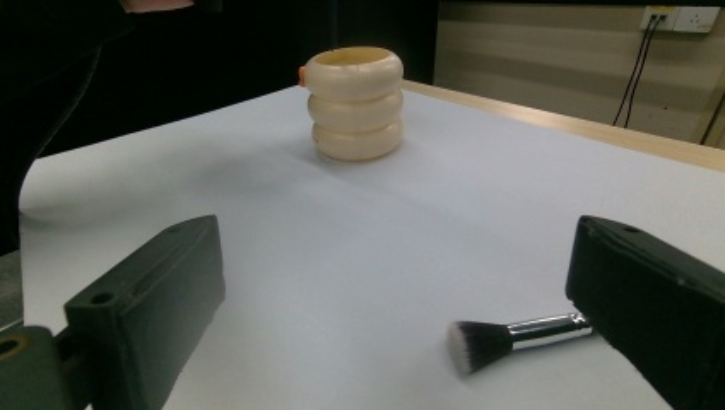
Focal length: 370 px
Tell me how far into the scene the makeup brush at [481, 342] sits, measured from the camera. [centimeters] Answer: 18.7 centimeters
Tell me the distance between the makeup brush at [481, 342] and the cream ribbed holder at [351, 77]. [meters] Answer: 0.251 meters
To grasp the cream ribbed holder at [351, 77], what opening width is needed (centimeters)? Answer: 9.7 centimeters
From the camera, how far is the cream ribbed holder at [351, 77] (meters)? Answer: 0.340 meters
